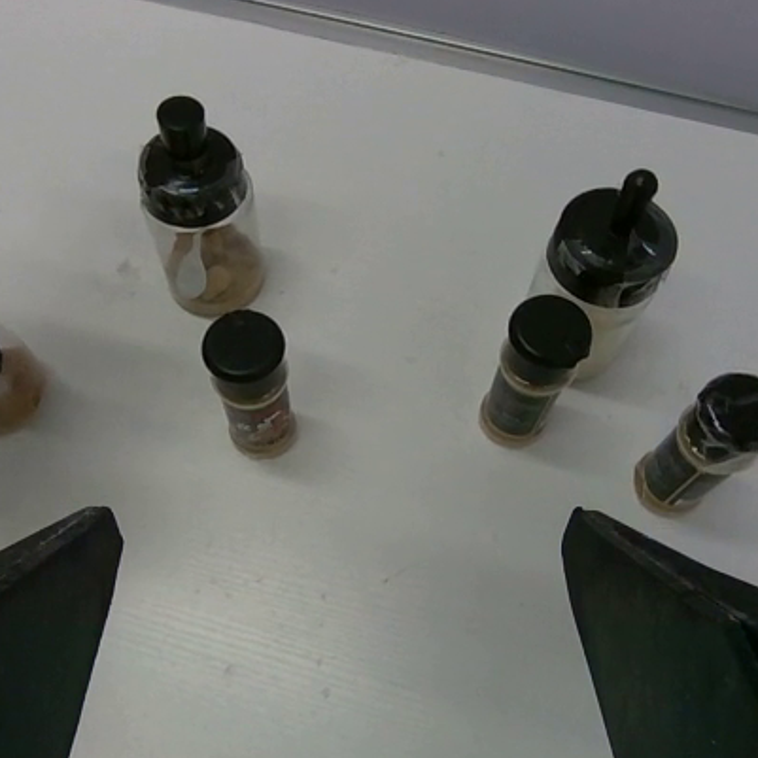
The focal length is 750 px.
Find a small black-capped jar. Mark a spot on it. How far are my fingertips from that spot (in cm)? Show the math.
Where the fingertips would meet: pixel (335, 523), depth: about 14.9 cm
Small black-capped jar: pixel (740, 416), depth: about 33.8 cm
Ahead = object depth - fingertip depth = 33.8 - 14.9 = 18.9 cm
Right of the fingertips: about 18.5 cm
Down from the fingertips: about -2.2 cm
Straight-line distance = sqrt(ahead^2 + right^2 + down^2) = sqrt(18.9^2 + 18.5^2 + (-2.2)^2) = 26.5 cm
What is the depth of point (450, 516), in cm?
42.9
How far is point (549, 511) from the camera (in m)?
0.430
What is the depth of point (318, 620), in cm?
40.5
